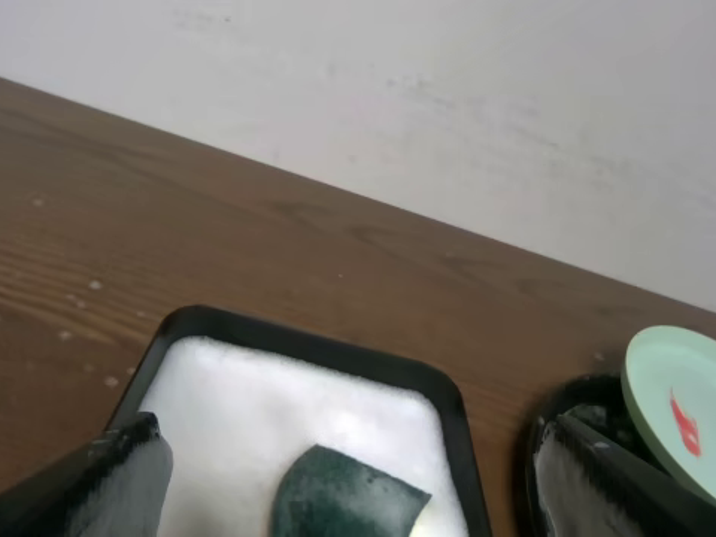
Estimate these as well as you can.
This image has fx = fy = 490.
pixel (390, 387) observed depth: 31.2 cm.
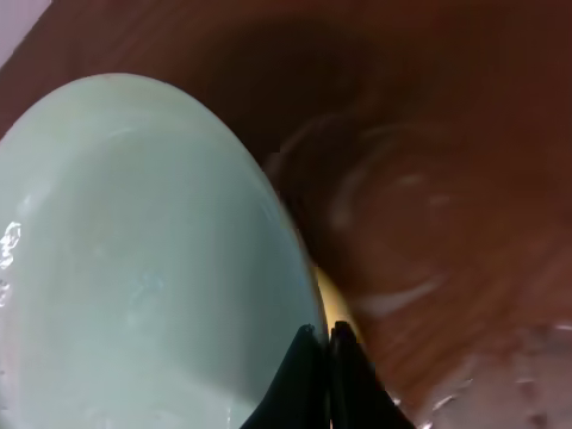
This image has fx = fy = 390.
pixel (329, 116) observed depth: 28.7 cm.
